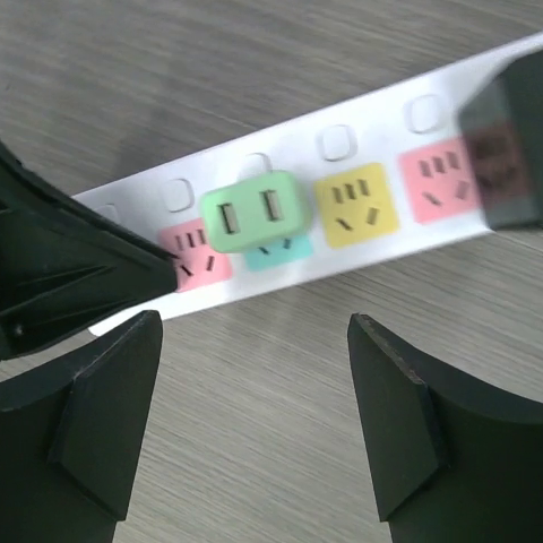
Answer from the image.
How much space is there between your fingertips and the blue outlet? Report lengths in mm. 75
does the white power strip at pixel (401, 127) fall within 50 mm of gripper tips no
How far ahead along the tool axis is the green plug from the TCP? Report lengths in mm. 47
